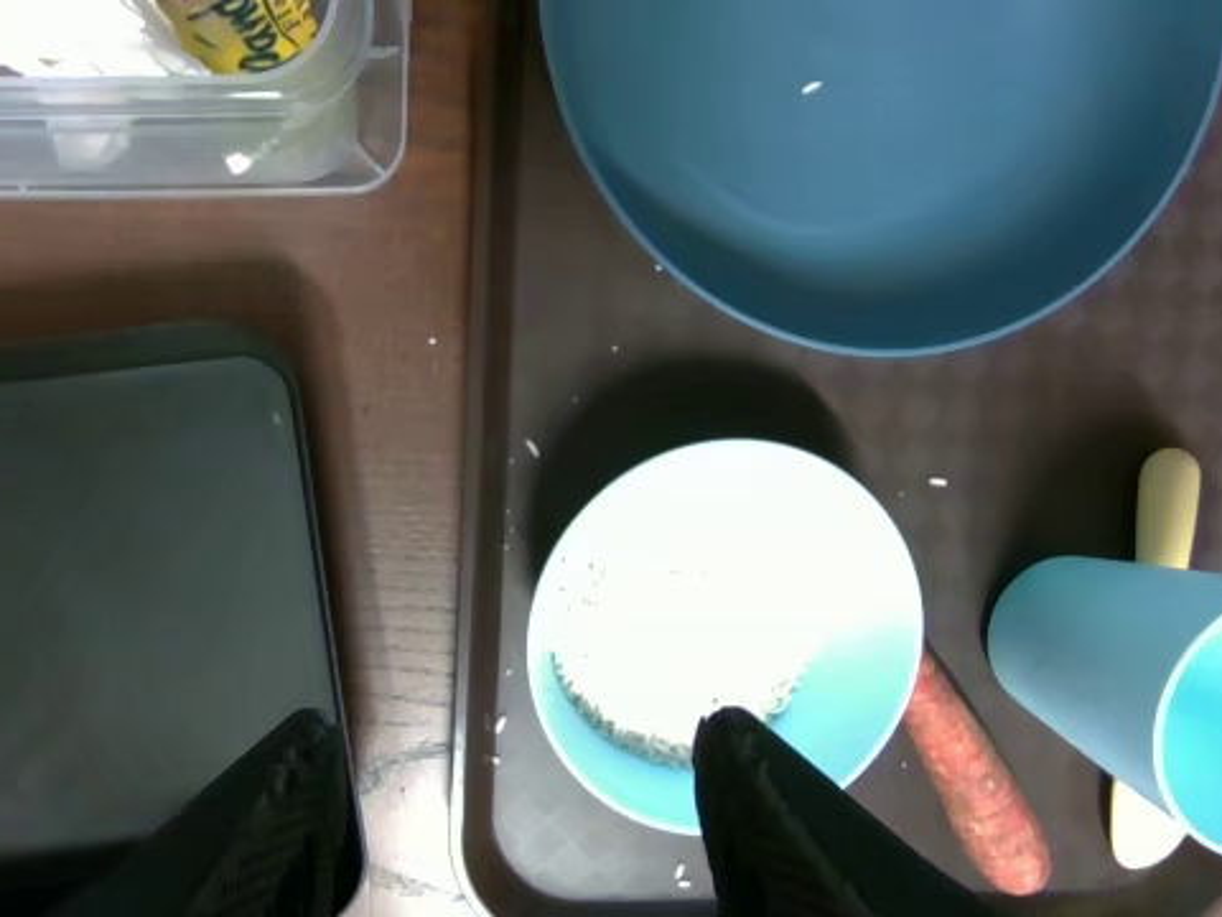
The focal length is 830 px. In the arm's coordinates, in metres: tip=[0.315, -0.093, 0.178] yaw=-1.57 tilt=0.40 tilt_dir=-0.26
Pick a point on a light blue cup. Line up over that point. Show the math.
Light blue cup: at (1159, 661)
Going straight down, the gripper lands at: (450, 517)
Error right in the picture: about 0.185 m
Error up in the picture: about -0.027 m
Picture right, in the arm's axes = (cos(yaw), sin(yaw)) = (cos(-1.57), sin(-1.57)) = (0.001, -1.000)
Picture up, in the arm's axes = (-sin(yaw), cos(yaw)) = (1.000, 0.001)
Move = error right * picture right + error up * picture up = 0.185 * (0.001, -1.000) + (-0.027) * (1.000, 0.001) = (-0.027, -0.185) m
Goal = tip + move = (0.315, -0.093) + (-0.027, -0.185) = (0.288, -0.278) m
Length of the move = sqrt((-0.027)^2 + (-0.185)^2) = 0.187 m
Already lined up (within 0.02 m)? 0.187 >= 0.02, so no
